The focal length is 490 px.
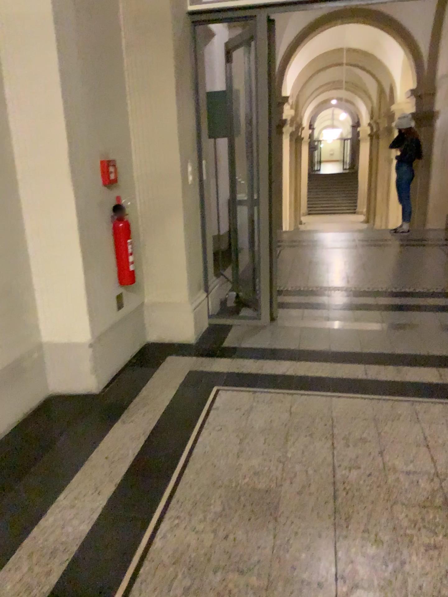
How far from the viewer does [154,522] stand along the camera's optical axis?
1.74 metres

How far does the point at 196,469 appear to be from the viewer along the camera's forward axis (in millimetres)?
2047

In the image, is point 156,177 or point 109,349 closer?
point 109,349

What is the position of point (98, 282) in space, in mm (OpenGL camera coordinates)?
(-705, 55, -2779)

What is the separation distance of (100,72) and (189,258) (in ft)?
4.22

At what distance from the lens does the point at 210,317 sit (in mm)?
3988

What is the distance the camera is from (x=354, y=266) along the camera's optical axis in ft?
16.3

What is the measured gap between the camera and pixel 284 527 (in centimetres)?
170

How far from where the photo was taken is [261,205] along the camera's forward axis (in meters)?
3.63

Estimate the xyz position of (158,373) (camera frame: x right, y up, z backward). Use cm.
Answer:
(-39, -49, -296)

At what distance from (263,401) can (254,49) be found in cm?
231

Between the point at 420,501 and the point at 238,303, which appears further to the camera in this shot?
the point at 238,303

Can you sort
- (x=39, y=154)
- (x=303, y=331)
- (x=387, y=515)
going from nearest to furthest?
(x=387, y=515), (x=39, y=154), (x=303, y=331)

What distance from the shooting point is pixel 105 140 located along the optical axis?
9.29 feet

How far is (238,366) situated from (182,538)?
144 cm

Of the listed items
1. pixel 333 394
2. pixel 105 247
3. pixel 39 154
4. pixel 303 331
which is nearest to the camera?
pixel 39 154

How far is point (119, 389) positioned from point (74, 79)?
1647 mm

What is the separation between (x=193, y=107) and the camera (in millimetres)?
3369

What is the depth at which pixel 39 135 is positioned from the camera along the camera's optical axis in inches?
95.6

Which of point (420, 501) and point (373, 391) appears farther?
point (373, 391)

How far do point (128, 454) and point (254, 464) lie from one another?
0.55 m

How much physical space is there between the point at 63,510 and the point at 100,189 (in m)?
1.69

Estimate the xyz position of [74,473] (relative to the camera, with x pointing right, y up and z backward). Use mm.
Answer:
(-611, -747, -2029)
